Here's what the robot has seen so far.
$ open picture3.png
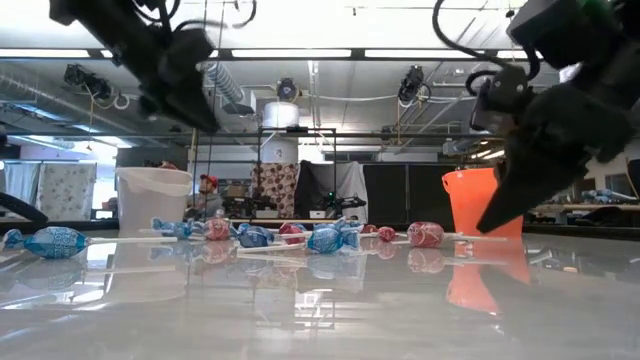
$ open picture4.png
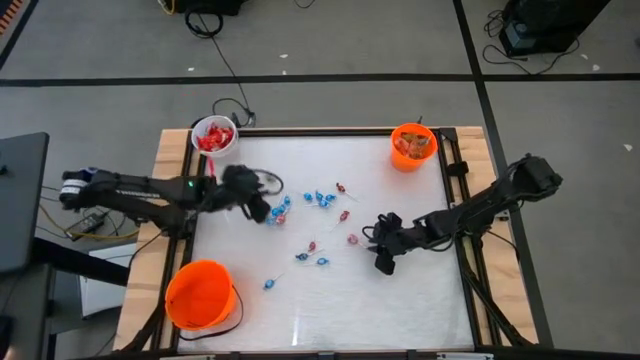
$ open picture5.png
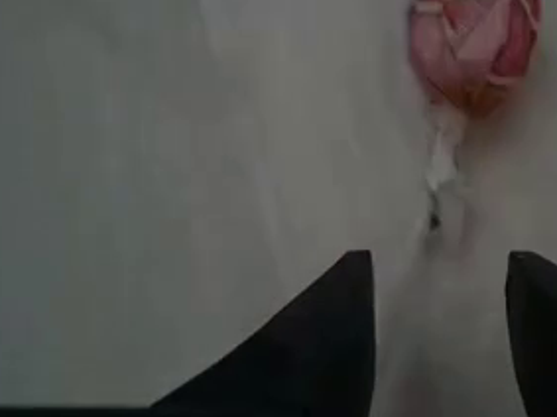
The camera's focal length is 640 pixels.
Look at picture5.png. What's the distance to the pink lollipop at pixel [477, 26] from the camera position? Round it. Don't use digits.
eleven centimetres
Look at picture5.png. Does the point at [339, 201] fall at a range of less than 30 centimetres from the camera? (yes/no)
yes
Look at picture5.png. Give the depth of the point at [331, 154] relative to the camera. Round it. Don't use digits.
fourteen centimetres
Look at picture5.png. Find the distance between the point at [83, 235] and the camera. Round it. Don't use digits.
fifteen centimetres
